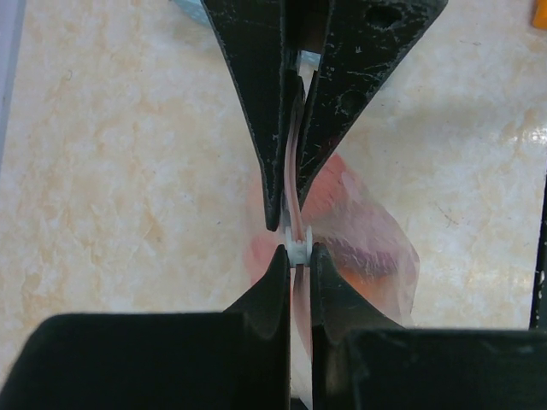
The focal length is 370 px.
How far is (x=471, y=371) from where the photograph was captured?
0.029 meters

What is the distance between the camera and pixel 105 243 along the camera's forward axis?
50.5 centimetres

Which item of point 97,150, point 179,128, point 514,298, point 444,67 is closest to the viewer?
point 514,298

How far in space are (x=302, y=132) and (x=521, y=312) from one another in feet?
1.235

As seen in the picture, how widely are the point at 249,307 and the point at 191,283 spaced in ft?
1.320

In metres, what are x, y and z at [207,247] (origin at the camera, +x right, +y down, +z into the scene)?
(-0.081, 0.052, 0.466)

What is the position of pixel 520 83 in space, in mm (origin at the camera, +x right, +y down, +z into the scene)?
(270, -133, 378)

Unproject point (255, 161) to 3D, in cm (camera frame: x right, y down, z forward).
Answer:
(-2.1, -5.4, 45.5)

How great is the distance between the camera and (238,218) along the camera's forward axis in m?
0.457

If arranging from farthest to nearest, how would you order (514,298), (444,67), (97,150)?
1. (97,150)
2. (444,67)
3. (514,298)

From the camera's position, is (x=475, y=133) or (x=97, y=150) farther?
(x=97, y=150)

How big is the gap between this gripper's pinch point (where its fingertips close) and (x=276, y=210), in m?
0.021

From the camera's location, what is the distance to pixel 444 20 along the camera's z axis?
15.89 inches

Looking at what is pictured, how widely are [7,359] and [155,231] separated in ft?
0.938

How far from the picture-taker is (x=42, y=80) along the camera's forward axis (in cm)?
54.7

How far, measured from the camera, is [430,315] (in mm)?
391

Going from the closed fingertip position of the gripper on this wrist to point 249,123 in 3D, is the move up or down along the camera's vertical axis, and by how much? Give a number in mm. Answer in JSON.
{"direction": "up", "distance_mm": 46}

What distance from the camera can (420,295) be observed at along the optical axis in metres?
0.395

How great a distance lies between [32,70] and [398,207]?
1.781 ft

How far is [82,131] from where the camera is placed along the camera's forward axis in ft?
1.720

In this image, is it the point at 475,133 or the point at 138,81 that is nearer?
the point at 475,133

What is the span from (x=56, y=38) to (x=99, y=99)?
11.8 cm

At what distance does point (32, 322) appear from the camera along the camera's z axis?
529 mm

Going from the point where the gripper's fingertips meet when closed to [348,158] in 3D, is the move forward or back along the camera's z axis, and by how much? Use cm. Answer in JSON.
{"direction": "forward", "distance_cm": 27.6}

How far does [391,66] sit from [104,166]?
49.3 centimetres

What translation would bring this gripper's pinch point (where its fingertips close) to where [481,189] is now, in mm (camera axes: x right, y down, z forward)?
(215, -37, 235)

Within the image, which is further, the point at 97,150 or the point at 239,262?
the point at 97,150
